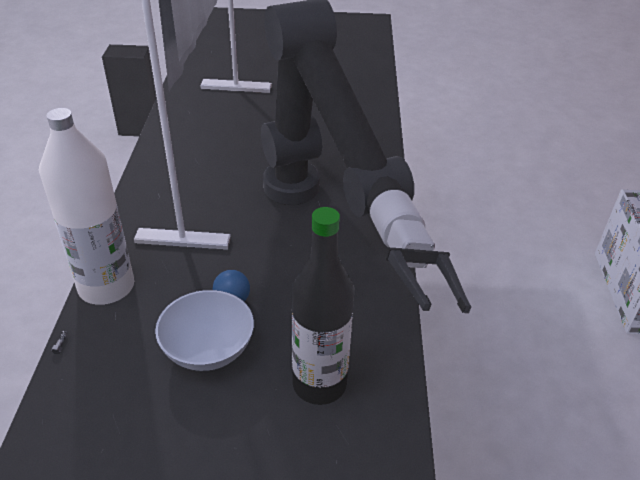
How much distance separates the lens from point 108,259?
967 mm

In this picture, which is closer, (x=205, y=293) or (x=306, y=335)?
(x=306, y=335)

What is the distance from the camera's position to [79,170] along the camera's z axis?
2.832ft

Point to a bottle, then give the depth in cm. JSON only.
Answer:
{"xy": [322, 316], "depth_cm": 77.1}

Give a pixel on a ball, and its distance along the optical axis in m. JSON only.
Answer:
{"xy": [233, 284], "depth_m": 0.983}

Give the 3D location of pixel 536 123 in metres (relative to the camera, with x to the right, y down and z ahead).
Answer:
(0.965, -0.519, 2.936)

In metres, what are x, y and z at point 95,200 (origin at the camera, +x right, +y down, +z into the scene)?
(-0.306, -0.054, 0.897)

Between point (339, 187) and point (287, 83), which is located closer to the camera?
point (287, 83)

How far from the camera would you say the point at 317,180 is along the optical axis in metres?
1.21

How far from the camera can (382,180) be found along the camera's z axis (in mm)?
999

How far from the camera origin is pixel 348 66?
5.312 feet

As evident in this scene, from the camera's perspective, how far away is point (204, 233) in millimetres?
1128

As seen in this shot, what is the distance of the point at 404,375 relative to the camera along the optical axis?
36.62 inches

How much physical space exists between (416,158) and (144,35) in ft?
5.66

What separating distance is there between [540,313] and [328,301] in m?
1.50

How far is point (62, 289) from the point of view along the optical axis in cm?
211.7

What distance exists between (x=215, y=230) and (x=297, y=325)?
39.9 cm

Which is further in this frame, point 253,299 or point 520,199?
point 520,199

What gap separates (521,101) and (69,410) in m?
2.69
